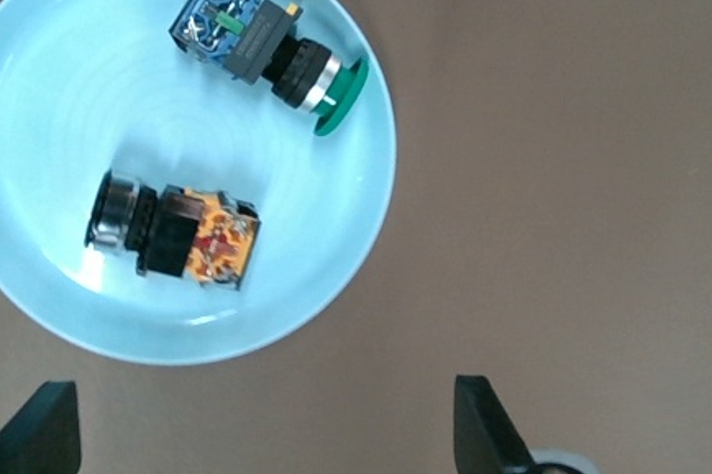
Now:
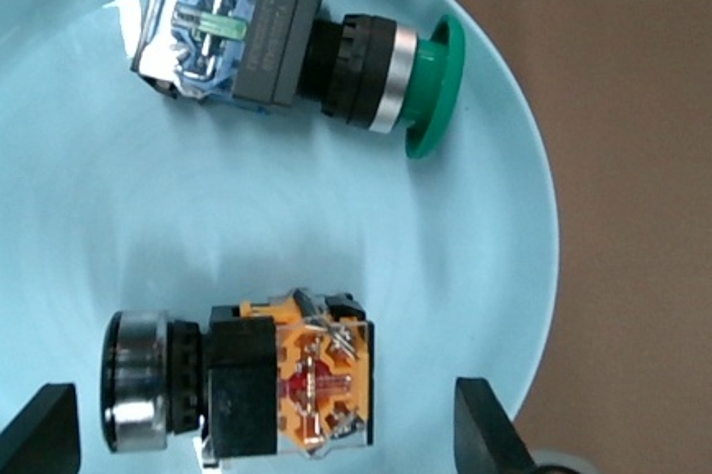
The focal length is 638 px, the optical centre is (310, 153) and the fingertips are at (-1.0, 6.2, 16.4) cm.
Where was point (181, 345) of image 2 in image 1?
[145, 200]
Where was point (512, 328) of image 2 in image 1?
[341, 255]
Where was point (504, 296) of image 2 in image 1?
[343, 235]
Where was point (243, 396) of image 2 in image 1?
[172, 239]
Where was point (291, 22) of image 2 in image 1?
[270, 34]
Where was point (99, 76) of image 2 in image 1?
[137, 20]
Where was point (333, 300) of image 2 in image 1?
[242, 203]
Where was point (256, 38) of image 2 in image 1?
[247, 37]
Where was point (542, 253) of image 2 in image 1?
[373, 216]
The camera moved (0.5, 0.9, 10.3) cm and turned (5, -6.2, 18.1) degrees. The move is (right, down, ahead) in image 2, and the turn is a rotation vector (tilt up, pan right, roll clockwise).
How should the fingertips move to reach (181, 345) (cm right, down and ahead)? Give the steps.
Same point in image 1: (145, 200)
Lens distortion: small
Corrected for the turn = (145, 200) rotated by (-5, 6.2, -18.1) degrees = (245, 292)
Parallax in x = 245 - 181 = 64 px
Pixels from centre = 245 - 310 = -65 px
Depth = (focal length * move right - pixels from centre * move ahead) / parallax = (638 * 0.5 - (-65) * 10.3) / 64 = (319 - (-669.5)) / 64 = 988.5 / 64 = 15.4 cm
Right of the camera = (x - centre x) * depth / focal length = (181 - 310) * 15.4 / 638 = -3.1 cm
Down from the camera = (y - centre y) * depth / focal length = (345 - 153) * 15.4 / 638 = 4.6 cm
Offset = (right, down, depth) - fingertips = (-3.1, 4.6, 15.4) - (-1.0, 6.2, 16.4) = (-2.1, -1.6, -1.0) cm
Between the fingers? maybe
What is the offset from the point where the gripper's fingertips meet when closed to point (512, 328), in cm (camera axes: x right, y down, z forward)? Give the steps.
Same point in image 1: (341, 255)
Lens distortion: small
Corrected for the turn = (341, 255) rotated by (-5, 6.2, -18.1) degrees = (451, 288)
Parallax in x = 451 - 512 = -61 px
Pixels from centre = 451 - 310 = 141 px
Depth = (focal length * move right - pixels from centre * move ahead) / parallax = (638 * 0.5 - 141 * 10.3) / (-61) = (319 - 1452.3) / (-61) = -1133.3 / (-61) = 18.6 cm
Right of the camera = (x - centre x) * depth / focal length = (512 - 310) * 18.6 / 638 = 5.9 cm
Down from the camera = (y - centre y) * depth / focal length = (328 - 153) * 18.6 / 638 = 5.1 cm
Offset = (right, down, depth) - fingertips = (5.9, 5.1, 18.6) - (-1.0, 6.2, 16.4) = (6.9, -1.1, 2.2) cm
Between the fingers? no
